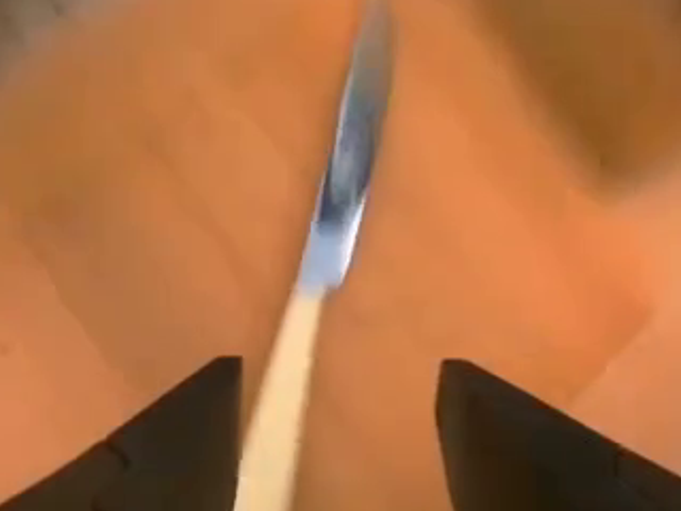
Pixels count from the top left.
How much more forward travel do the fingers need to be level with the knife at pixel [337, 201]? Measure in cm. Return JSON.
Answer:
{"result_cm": 13.0}
